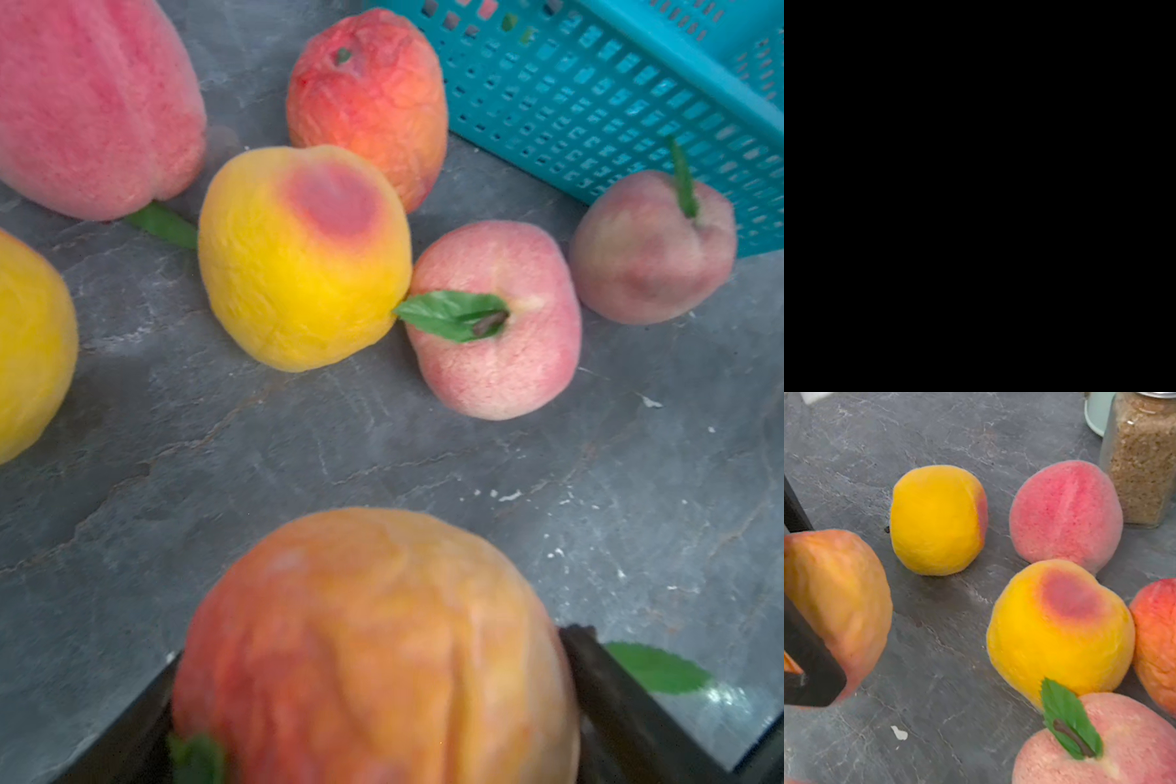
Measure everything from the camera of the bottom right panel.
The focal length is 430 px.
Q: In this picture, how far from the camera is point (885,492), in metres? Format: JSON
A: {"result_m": 0.398}
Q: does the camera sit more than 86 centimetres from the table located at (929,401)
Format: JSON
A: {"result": false}
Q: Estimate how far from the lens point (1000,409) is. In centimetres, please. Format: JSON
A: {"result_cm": 48.6}
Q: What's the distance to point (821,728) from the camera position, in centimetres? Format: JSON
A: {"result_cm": 25.6}
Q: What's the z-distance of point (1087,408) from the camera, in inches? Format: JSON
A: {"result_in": 16.9}
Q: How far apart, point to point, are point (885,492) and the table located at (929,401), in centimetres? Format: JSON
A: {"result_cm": 16.8}
